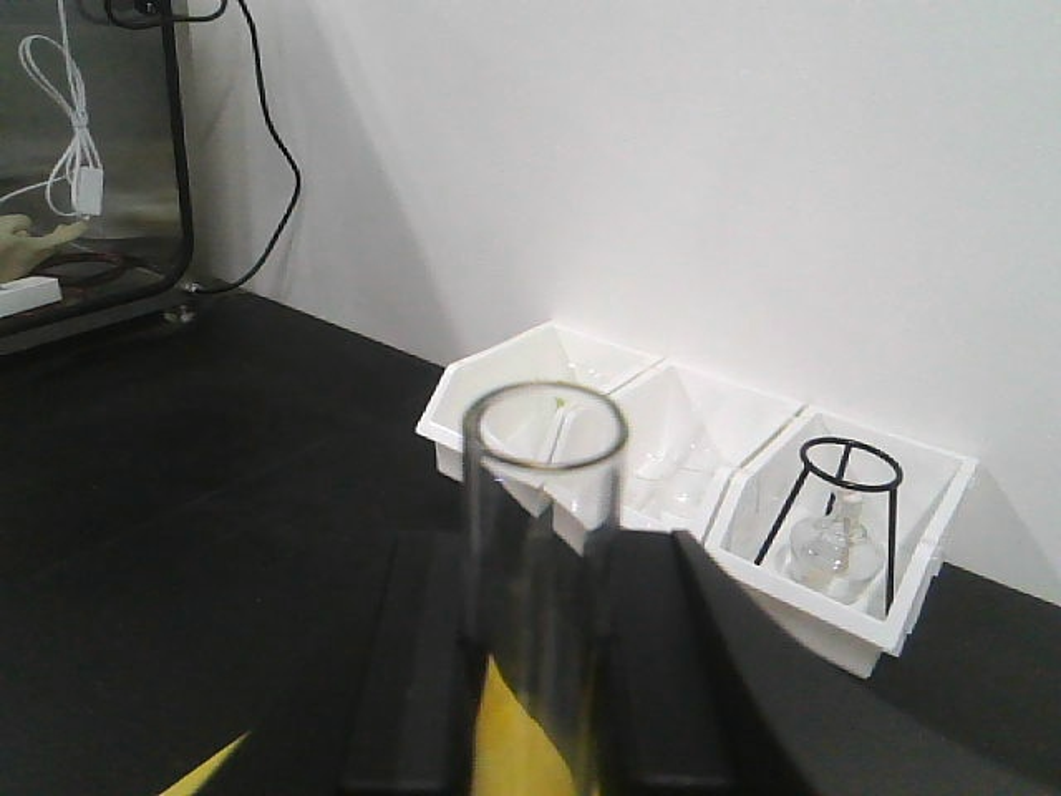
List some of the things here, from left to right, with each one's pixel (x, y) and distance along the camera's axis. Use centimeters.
1. white power strip: [24, 294]; 107.6 cm
2. white cable: [80, 165]; 104.8 cm
3. white plastic bin: [547, 352]; 98.3 cm
4. white plastic bin: [690, 428]; 91.8 cm
5. clear glass flask: [833, 554]; 72.7 cm
6. white plastic bin: [935, 483]; 76.1 cm

